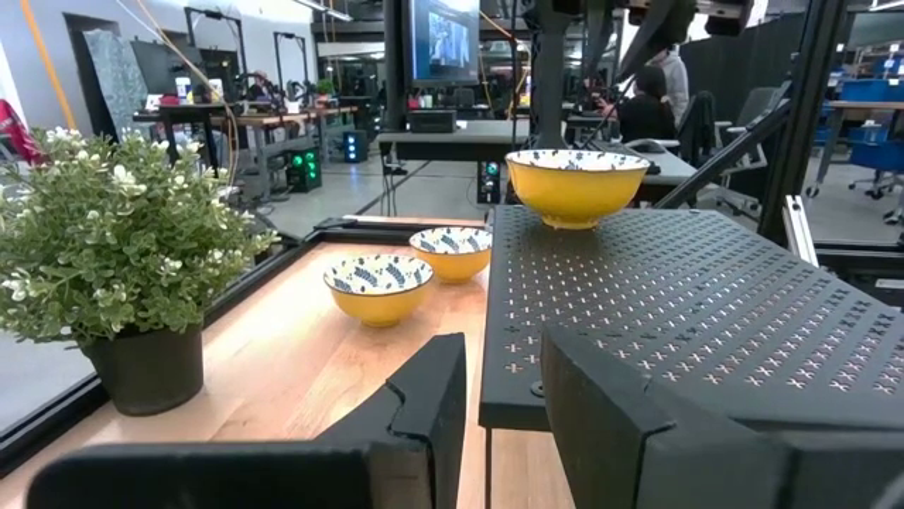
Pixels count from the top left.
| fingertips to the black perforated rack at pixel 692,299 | 8.0 inches |
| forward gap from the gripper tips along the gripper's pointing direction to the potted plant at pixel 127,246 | 7.0 inches |
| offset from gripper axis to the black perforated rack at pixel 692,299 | right by 5.0 inches, down by 2.3 inches |
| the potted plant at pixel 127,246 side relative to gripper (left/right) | left |
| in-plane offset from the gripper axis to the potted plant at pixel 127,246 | left by 8.7 inches, down by 1.4 inches |
